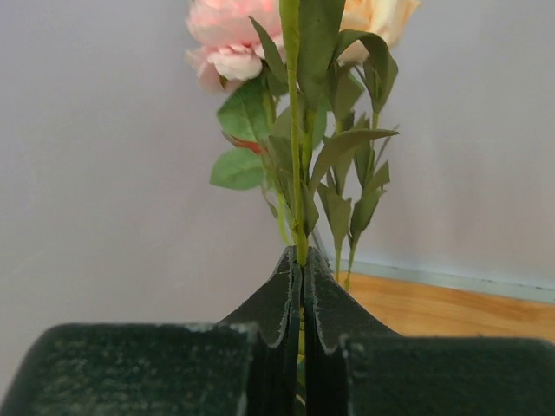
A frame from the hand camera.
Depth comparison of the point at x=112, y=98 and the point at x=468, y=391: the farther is the point at x=112, y=98.
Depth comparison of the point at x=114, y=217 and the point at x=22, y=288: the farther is the point at x=114, y=217.
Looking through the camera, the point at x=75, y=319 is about 31.1 cm away.
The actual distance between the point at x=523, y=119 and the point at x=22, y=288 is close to 45.3 cm.
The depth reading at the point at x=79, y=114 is 30.2 cm.
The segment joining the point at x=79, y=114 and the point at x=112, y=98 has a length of 3.3 cm.
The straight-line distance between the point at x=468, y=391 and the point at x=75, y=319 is 34.2 cm.
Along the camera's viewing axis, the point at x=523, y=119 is 35.0 cm out.
